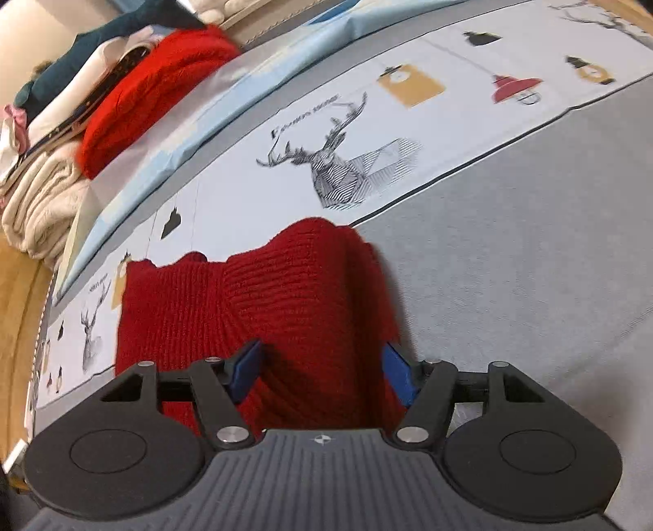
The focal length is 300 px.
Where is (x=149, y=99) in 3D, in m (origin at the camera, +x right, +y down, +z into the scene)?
(-0.448, -0.448, 0.602)

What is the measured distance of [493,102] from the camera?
267 millimetres

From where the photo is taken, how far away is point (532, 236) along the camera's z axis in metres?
0.196

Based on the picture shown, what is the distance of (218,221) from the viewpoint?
41.2 cm

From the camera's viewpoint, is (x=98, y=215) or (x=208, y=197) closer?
(x=208, y=197)

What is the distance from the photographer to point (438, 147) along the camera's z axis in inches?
10.93

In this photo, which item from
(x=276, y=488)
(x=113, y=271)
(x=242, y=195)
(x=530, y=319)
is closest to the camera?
(x=276, y=488)

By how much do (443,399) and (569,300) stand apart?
17.0cm

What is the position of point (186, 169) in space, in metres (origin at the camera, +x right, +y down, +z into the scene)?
(-0.295, -0.225, 0.587)

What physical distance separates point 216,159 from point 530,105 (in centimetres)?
51.1

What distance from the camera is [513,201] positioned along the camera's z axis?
0.706ft

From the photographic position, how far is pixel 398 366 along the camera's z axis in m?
0.102

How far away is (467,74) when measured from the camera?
30.6 centimetres

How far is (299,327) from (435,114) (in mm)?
295

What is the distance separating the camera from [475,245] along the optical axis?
0.717 ft

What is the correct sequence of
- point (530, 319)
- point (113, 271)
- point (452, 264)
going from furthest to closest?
point (113, 271) → point (452, 264) → point (530, 319)

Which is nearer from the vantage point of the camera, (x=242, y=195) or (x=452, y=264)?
(x=452, y=264)

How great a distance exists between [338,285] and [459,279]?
108 millimetres

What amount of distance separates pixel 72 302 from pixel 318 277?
915 mm

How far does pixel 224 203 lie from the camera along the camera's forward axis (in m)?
0.431

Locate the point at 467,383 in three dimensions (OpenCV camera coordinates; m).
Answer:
(0.043, 0.033, 0.081)

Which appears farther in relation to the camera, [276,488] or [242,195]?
[242,195]

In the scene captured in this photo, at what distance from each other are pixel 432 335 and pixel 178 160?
2.123 feet
